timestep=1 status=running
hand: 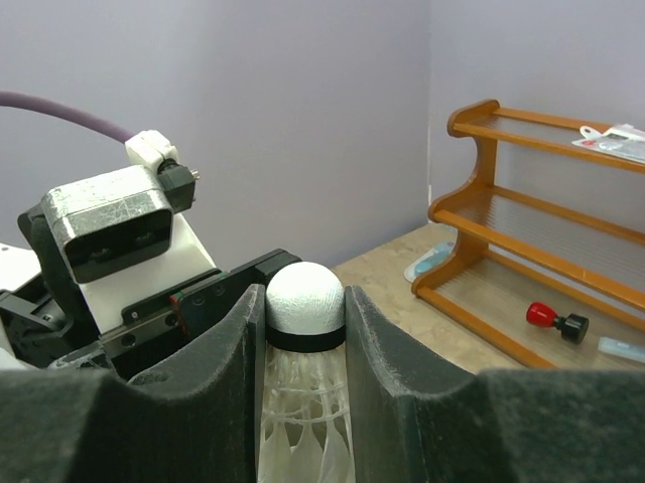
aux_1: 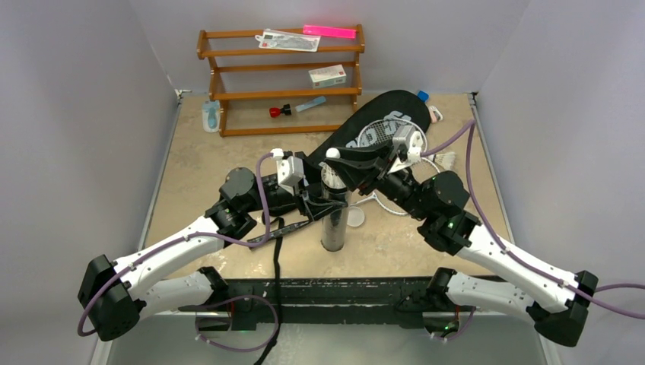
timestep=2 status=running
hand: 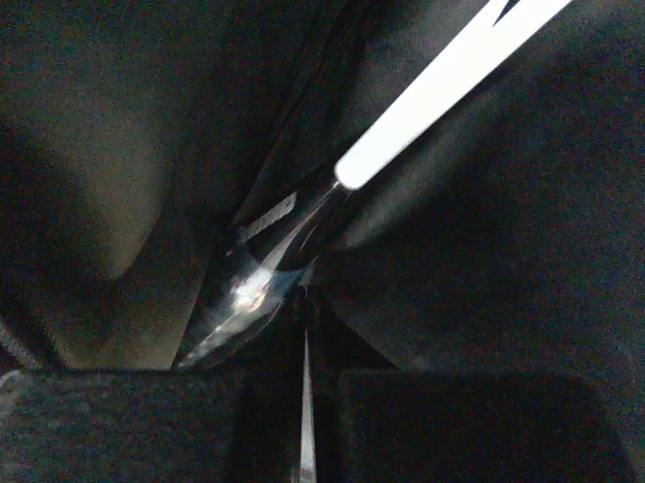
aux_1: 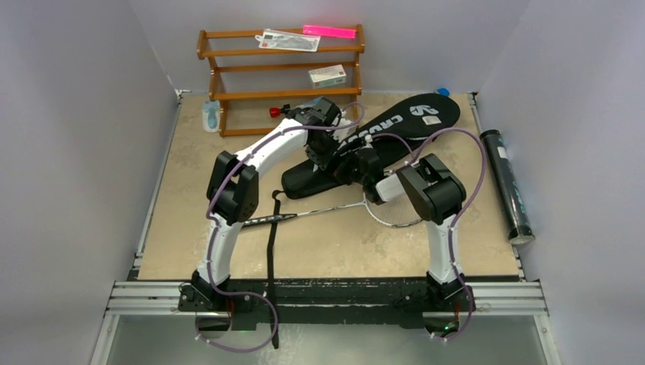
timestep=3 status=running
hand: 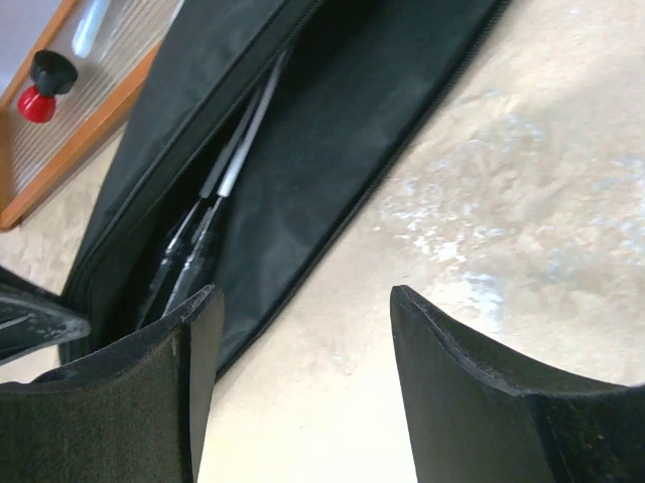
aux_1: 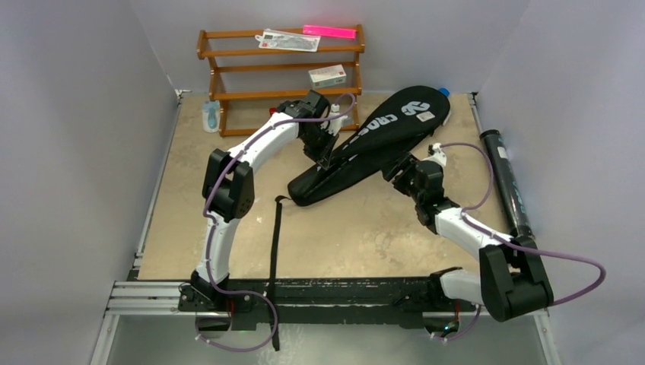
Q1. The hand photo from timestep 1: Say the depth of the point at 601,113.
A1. 60.8cm.

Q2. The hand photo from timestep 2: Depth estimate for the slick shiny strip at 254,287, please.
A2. 13.6cm.

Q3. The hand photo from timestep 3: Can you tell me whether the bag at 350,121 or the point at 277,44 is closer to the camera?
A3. The point at 277,44.

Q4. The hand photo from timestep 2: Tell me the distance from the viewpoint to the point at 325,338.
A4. 9.4cm.

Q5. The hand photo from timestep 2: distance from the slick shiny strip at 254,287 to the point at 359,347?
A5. 5.4cm.

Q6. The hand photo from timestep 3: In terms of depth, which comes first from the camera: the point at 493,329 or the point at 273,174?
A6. The point at 493,329.

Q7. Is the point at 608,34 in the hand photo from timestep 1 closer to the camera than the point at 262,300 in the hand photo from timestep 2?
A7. No.

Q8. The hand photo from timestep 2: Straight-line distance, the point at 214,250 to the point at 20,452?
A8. 11.3cm.

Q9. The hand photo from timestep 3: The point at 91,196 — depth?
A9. 45.5cm.

